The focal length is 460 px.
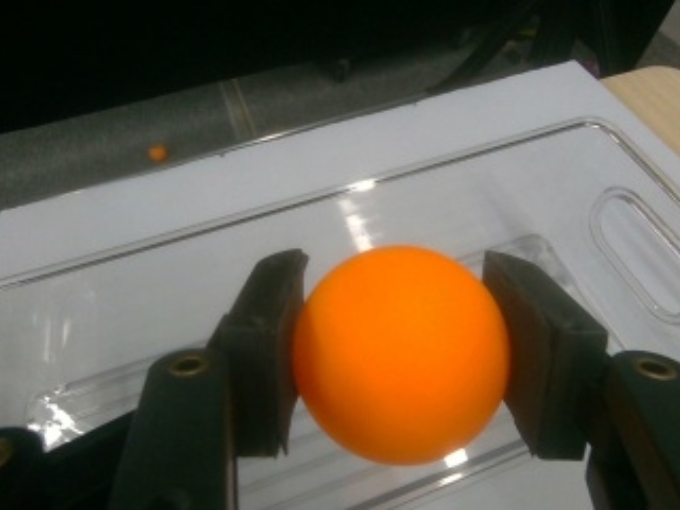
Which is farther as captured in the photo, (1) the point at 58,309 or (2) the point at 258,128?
(2) the point at 258,128

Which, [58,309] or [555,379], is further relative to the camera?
[58,309]

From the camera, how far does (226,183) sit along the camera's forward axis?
264 mm

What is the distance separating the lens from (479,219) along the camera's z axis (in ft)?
0.778

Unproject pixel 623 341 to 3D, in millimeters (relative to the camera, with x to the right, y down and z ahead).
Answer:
(127, 38, 202)

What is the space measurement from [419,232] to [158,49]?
1.118m

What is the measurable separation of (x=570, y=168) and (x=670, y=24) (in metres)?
1.862

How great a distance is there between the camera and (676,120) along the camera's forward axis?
31.0 cm

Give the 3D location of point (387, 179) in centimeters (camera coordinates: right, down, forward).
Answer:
(1.7, -2.7, 16.6)

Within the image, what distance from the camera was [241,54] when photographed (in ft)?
3.955

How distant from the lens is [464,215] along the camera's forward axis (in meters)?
0.240

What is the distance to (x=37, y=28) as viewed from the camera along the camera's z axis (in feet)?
3.262

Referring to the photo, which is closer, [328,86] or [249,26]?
[249,26]

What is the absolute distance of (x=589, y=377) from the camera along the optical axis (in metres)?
0.069

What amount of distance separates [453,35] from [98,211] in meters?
1.417

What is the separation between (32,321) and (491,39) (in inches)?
52.58

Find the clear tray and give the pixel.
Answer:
(581, 181)

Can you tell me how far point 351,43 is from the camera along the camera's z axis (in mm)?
1301
